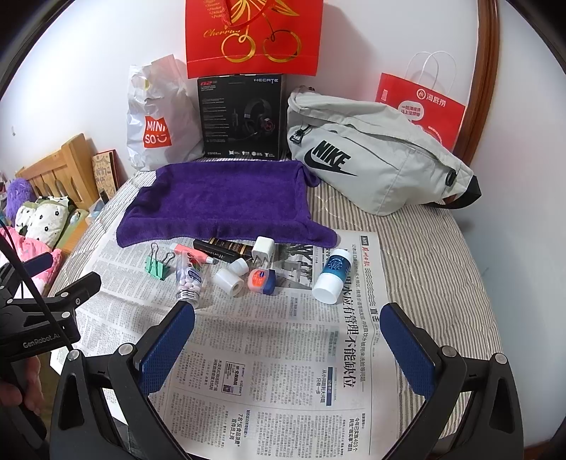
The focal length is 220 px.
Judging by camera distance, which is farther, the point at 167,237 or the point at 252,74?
the point at 252,74

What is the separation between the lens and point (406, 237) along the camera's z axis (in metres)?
0.38

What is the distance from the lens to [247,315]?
10.47 inches

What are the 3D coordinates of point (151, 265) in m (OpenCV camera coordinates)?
(-0.215, 0.039, 0.294)

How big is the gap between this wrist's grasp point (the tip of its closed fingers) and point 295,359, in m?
0.14

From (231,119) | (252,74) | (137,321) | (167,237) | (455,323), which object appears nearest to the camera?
(137,321)

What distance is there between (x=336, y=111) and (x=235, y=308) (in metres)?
0.42

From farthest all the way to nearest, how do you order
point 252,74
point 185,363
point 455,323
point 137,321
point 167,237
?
point 252,74 → point 167,237 → point 455,323 → point 137,321 → point 185,363

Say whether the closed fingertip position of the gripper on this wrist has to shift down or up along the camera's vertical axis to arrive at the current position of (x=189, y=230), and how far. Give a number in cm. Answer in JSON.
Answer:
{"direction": "up", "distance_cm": 5.3}

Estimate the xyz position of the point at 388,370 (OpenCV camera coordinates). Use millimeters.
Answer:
(126, 164, 218)

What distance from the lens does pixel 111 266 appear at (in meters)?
0.30

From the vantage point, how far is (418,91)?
1.137 feet

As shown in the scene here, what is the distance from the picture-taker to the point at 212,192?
434 mm

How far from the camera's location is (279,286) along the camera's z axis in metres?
0.30

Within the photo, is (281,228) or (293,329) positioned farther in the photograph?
(281,228)

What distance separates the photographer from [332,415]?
18.3 cm

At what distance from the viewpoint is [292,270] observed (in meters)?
0.32

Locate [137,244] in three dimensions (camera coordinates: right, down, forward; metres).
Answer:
(-0.281, 0.007, 0.336)

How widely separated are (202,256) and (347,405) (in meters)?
0.29

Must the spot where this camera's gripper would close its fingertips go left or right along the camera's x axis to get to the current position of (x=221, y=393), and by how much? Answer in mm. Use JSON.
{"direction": "left", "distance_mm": 76}

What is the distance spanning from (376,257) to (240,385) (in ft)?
0.90

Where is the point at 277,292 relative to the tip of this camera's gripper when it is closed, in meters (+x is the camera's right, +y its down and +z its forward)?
(-0.016, 0.035, 0.166)

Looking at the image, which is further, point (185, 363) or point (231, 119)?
point (231, 119)

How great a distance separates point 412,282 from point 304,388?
236 mm

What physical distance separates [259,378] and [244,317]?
0.08 meters

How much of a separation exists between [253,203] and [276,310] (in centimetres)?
22.1

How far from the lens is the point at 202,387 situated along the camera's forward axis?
0.19 meters
